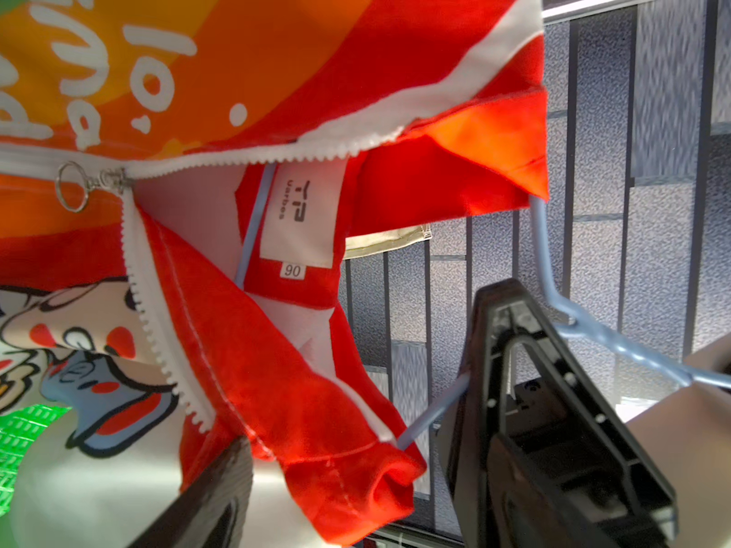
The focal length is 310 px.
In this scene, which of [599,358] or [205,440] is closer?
[205,440]

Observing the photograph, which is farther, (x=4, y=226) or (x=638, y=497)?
(x=4, y=226)

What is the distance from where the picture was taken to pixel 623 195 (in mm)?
514

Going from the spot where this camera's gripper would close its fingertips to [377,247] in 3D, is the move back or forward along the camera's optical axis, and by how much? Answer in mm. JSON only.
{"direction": "forward", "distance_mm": 412}

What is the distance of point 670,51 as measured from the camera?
47.6 cm

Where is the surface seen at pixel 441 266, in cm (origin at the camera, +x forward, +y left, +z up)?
(63.4, -15.7, 1.5)

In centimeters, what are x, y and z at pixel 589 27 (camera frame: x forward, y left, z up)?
(50.8, -37.1, 38.3)

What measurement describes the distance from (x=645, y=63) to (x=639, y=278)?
0.32 m

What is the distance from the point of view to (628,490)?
0.297ft

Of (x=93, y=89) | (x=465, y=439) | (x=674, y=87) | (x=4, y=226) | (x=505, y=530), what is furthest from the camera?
(x=674, y=87)

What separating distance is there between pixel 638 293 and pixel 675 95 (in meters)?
0.30

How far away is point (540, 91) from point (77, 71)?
17.6 cm

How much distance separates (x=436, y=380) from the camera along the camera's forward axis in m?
0.68

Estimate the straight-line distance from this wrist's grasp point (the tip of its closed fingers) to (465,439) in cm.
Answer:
3.4

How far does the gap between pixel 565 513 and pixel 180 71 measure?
0.567 feet

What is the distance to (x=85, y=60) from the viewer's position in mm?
124

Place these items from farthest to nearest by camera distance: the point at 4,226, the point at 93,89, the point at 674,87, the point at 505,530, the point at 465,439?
1. the point at 674,87
2. the point at 4,226
3. the point at 93,89
4. the point at 465,439
5. the point at 505,530

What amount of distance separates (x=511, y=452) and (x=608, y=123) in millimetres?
630

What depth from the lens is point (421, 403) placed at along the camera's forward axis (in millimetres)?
698

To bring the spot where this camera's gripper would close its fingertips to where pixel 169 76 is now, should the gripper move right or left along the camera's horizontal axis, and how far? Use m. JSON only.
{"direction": "left", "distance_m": 0.077}

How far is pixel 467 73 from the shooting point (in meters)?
0.10

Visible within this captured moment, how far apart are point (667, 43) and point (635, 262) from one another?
0.32m

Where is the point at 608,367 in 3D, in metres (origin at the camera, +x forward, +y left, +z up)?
(0.553, -0.437, -0.157)

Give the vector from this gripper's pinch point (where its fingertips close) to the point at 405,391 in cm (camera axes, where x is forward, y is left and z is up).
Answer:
(61.1, -9.0, -20.2)

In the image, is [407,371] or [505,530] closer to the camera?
[505,530]

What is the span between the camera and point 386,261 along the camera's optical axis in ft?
2.21

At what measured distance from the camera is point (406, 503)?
0.347ft
